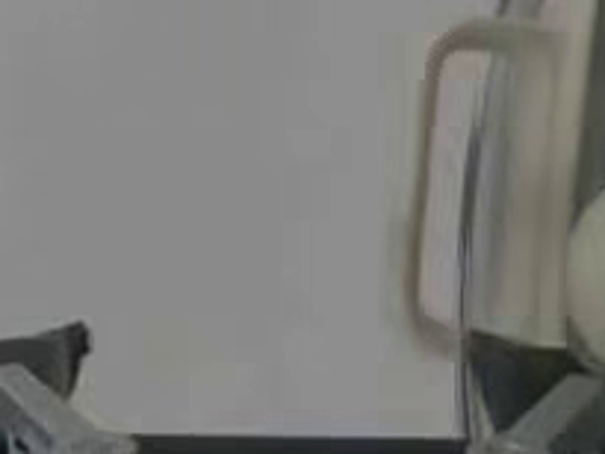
Input: Quick one: depth of the surface at column 48, row 198? (in centimetres) Just the number.
Output: 59.5
Input: What's the distance to the surface at column 119, row 384 from the camera position? (in centimetres) Just the number.
Output: 60.8
Input: Length of the straight line joining the surface at column 7, row 33 and the surface at column 240, row 78? (in centimetres) Just the number.
Output: 14.8
Input: Please give distance of the surface at column 119, row 384 from the surface at column 187, row 45. (in centimetres) Just the number.
Output: 21.3
Input: Tell me the distance from the camera to the surface at column 7, row 33. (in centimetres) Just the number.
Output: 58.4
Input: how far away is the surface at column 187, row 45 from the camera in this shot
(in centimetres) Just the number.
Output: 59.3
Input: I want to know how far the surface at column 349, row 157 is from the camera. (in centimetres) Just the number.
Output: 60.7
